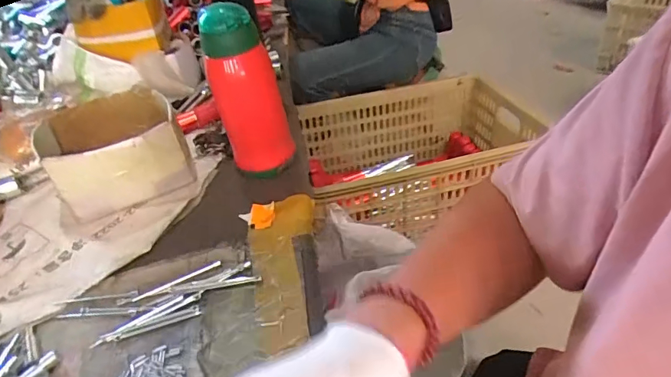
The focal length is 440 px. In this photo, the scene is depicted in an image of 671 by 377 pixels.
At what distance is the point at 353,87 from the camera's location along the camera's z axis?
5.304 ft

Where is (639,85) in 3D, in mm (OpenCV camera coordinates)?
(165, -56, 241)

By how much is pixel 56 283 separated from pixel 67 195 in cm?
10.7

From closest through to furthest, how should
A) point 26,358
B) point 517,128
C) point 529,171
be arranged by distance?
1. point 529,171
2. point 26,358
3. point 517,128

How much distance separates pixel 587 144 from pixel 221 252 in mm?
347

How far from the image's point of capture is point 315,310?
396 millimetres

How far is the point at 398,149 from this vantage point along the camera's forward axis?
5.103 feet

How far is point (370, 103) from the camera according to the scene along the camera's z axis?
54.62 inches

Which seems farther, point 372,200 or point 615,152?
point 372,200

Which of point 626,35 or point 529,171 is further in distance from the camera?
point 626,35

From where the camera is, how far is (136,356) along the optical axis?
15.00 inches

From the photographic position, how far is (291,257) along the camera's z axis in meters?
0.456

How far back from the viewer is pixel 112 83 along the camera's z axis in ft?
2.310

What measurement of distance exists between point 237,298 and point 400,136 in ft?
3.873

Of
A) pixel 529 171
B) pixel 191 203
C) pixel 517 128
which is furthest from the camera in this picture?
pixel 517 128

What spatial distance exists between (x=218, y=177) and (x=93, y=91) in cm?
29.1

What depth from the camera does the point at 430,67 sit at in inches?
68.59

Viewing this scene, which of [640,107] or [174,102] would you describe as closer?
[640,107]

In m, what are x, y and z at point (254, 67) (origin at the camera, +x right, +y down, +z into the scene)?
(-0.095, -0.143, 0.523)

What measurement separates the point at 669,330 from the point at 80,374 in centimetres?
41.8

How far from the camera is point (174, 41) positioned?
2.695 feet

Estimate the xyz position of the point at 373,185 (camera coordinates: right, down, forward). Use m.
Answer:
(0.084, -0.008, 0.989)

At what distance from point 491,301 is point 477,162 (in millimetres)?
728
